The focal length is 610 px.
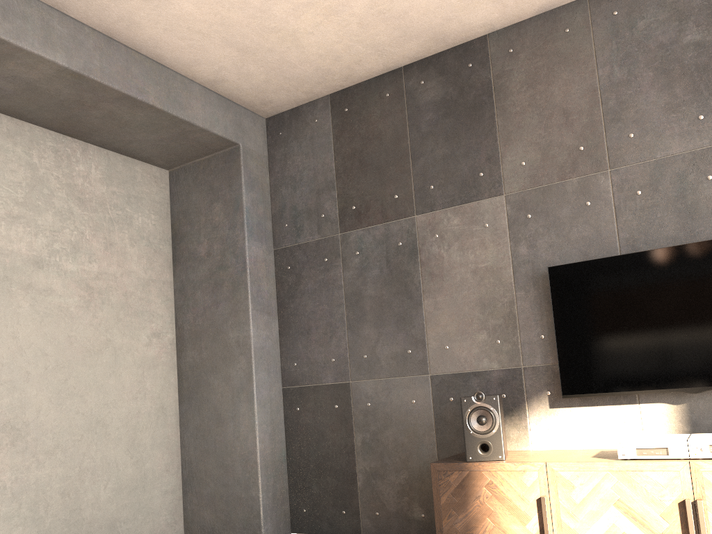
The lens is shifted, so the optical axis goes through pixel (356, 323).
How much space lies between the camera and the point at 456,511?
3.13 metres

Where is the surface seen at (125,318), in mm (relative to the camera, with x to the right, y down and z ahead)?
(-1591, -31, 4238)

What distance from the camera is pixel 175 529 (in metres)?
4.38

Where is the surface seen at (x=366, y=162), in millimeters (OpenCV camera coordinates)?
(73, -1087, 4148)

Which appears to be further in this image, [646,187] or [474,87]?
[474,87]

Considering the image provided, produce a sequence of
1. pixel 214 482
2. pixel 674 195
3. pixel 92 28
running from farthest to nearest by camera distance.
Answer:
pixel 214 482 > pixel 92 28 > pixel 674 195

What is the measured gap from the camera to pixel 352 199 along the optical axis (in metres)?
4.20

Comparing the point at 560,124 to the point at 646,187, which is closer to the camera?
the point at 646,187

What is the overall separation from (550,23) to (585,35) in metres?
0.23

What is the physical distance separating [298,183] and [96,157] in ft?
4.55

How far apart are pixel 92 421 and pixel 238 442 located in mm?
949

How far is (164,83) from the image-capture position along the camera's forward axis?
3.81 metres

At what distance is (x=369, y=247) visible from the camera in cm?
410

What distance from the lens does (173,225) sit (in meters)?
4.68

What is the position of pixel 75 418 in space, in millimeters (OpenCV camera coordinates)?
(-1749, 596, 3827)

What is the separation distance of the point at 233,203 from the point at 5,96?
4.87ft

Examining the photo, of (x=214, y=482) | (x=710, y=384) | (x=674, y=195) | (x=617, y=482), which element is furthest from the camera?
(x=214, y=482)

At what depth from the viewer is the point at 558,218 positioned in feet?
11.3

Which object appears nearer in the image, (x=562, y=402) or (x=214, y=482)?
(x=562, y=402)

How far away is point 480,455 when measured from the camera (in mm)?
3115

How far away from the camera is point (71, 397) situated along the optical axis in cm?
382

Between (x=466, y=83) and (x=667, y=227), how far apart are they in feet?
4.88

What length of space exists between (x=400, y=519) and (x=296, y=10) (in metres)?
3.06
